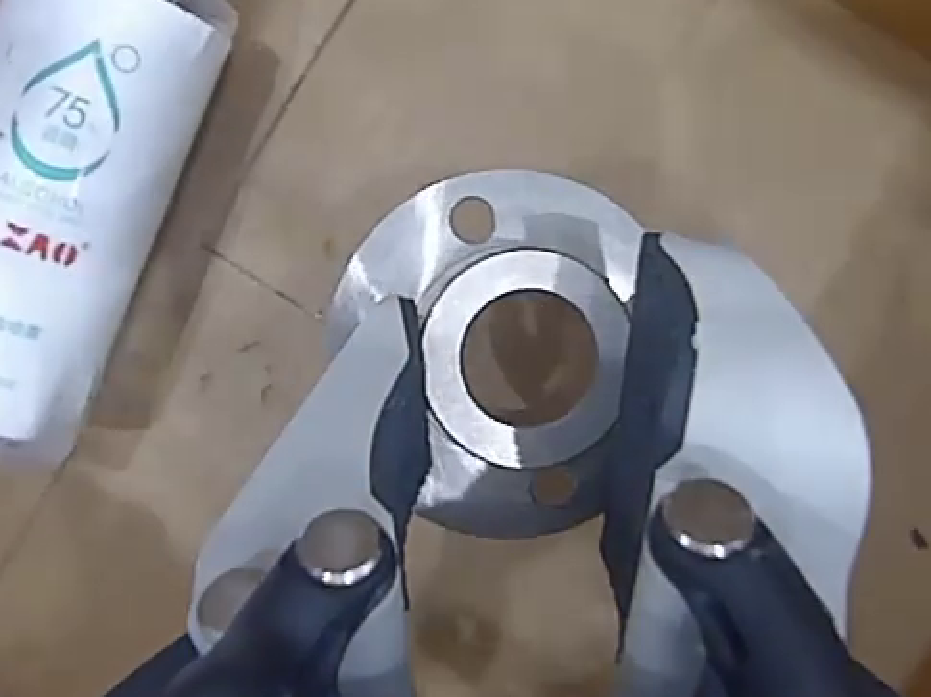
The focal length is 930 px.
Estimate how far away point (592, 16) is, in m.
0.190
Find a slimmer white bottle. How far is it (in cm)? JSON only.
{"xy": [112, 33], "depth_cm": 15.8}
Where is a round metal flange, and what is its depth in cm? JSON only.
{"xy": [478, 482], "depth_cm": 13.6}
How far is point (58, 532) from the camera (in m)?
0.195
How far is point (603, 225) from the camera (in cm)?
13.6
